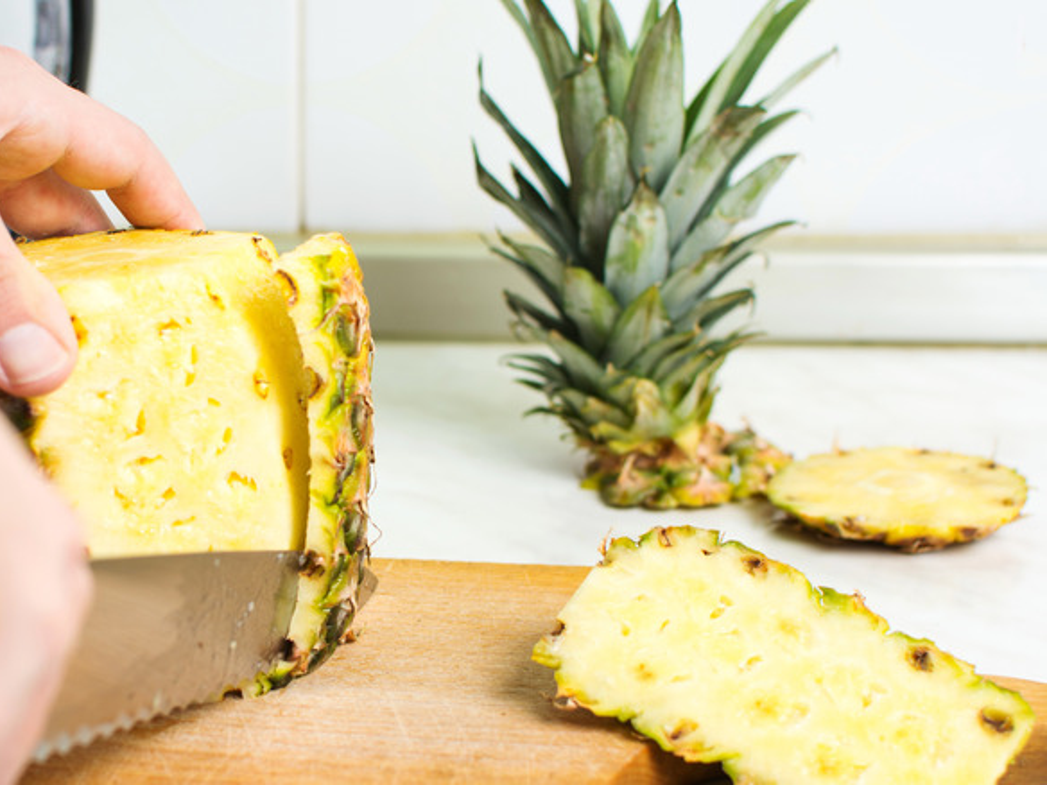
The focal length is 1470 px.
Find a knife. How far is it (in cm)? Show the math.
Location: (169, 638)
Opposite edges: (33, 753), (298, 556)
Size in pixels = √((298 - 33)² + (753 - 556)²) = 330 px
Physical size ≈ 8.9 cm
Distance = focal length × physical size / size in pixels = 1470 × 8.9 / 330 = 39.6 cm
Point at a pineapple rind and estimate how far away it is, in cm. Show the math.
Location: (332, 459)
Opposite edges: (314, 667), (336, 237)
Size in pixels = √((336 - 314)² + (667 - 237)²) = 431 px
Physical size ≈ 12.4 cm
Distance = focal length × physical size / size in pixels = 1470 × 12.4 / 431 = 42.3 cm
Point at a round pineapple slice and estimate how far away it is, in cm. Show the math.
Location: (899, 495)
Opposite edges: (766, 491), (1026, 499)
Size in pixels = √((1026 - 766)² + (499 - 491)²) = 260 px
Physical size ≈ 9.6 cm
Distance = focal length × physical size / size in pixels = 1470 × 9.6 / 260 = 54.3 cm
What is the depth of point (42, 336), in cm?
36.0
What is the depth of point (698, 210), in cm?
58.1
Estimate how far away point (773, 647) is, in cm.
40.0
